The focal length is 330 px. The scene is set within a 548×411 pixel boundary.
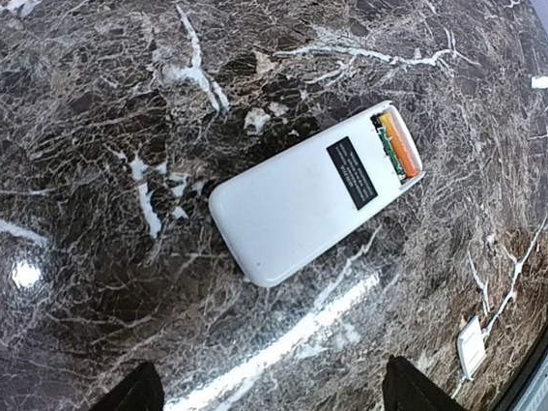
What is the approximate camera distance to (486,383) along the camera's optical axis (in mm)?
242

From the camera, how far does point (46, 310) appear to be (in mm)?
126

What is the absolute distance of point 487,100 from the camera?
0.27 metres

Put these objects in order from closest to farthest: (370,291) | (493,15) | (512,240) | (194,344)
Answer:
(194,344) < (370,291) < (512,240) < (493,15)

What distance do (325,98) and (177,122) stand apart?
89 millimetres

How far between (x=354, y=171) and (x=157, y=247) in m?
0.11

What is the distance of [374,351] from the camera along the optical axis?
0.629ft

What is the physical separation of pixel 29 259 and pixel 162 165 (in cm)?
8.1

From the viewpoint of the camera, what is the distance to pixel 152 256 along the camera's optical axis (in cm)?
14.8

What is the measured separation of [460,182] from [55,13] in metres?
0.30

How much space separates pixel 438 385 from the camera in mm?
214

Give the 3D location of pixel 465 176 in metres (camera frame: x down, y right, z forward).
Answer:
(-0.023, 0.155, 0.238)

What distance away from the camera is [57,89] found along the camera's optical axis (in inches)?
5.30

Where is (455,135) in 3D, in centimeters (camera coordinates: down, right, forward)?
(-5.6, 14.7, 23.7)

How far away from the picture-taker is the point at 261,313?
0.17 meters

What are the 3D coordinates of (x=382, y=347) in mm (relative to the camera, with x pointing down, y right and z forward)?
(92, 70, 194)

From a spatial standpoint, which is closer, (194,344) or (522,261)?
(194,344)

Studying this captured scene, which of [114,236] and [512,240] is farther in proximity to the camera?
[512,240]

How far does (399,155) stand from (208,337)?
5.99 inches

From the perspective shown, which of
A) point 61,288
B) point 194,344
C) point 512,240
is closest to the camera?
point 61,288

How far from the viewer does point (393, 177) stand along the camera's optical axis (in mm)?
184

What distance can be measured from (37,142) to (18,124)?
0.050 feet

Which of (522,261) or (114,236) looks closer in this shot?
(114,236)
